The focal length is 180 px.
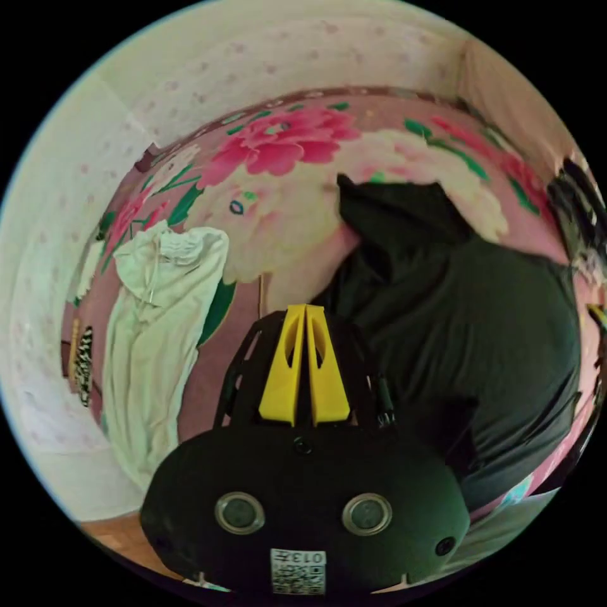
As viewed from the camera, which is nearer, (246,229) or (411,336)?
(411,336)

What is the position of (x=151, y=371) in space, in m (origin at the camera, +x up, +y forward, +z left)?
(-0.133, 0.272, 0.321)

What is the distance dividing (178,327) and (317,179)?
45.2cm

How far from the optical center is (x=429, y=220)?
0.294 metres

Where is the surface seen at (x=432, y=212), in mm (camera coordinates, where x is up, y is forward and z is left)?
(213, 299, -285)

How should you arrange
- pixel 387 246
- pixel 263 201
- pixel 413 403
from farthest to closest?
pixel 263 201 → pixel 387 246 → pixel 413 403

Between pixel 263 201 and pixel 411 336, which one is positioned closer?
pixel 411 336

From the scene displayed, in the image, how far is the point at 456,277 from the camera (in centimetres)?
24.8

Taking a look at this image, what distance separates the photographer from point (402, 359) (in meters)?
0.234

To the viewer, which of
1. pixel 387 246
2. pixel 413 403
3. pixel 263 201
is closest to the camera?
pixel 413 403

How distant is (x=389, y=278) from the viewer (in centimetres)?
26.1

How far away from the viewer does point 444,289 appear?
249 mm

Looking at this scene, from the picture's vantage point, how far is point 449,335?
22.7cm

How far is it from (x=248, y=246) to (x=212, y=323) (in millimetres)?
168

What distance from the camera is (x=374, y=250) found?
10.84 inches

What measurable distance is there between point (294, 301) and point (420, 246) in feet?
0.838

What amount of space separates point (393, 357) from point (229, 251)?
0.359 m

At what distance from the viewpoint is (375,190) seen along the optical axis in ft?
1.086

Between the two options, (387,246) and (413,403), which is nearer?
(413,403)

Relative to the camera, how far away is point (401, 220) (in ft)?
1.003

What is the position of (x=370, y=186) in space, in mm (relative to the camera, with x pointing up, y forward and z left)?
(279, 337, -152)

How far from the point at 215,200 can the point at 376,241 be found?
41.9 centimetres

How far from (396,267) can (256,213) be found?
12.37 inches
